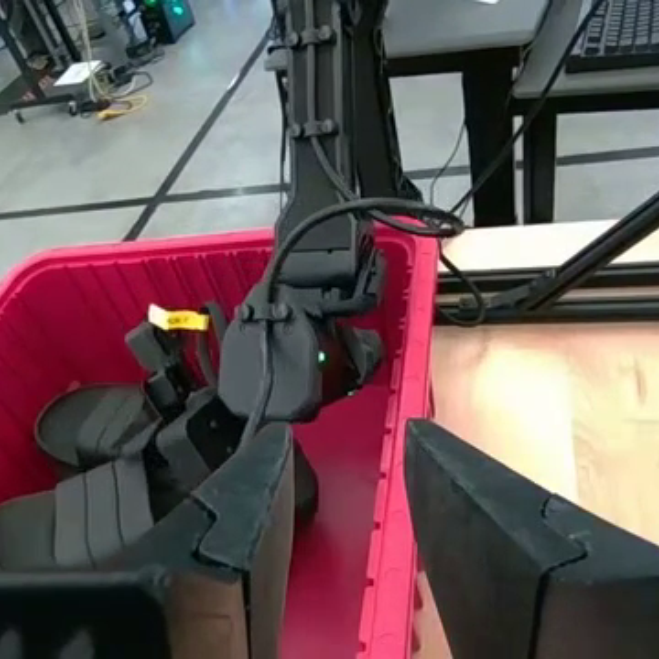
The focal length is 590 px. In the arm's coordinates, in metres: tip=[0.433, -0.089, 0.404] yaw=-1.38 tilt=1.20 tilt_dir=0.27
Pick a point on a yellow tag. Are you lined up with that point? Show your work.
Yellow tag: at (180, 321)
Spot straight below the gripper: below the picture
Gap right in the picture ≈ -0.133 m
Gap up in the picture ≈ 0.274 m
Picture right, in the arm's axes = (cos(yaw), sin(yaw)) = (cos(-1.38), sin(-1.38)) = (0.190, -0.982)
Picture up, in the arm's axes = (-sin(yaw), cos(yaw)) = (0.982, 0.190)
Move = gap right × picture right + gap up × picture up = -0.133 × (0.190, -0.982) + 0.274 × (0.982, 0.190) = (0.244, 0.183) m
New position = tip + move = (0.433, -0.089) + (0.244, 0.183) = (0.677, 0.094) m
Length of the move = √(0.244² + 0.183²) = 0.305 m
Lined up (within 0.02 m)? 0.305 ≥ 0.02, so no
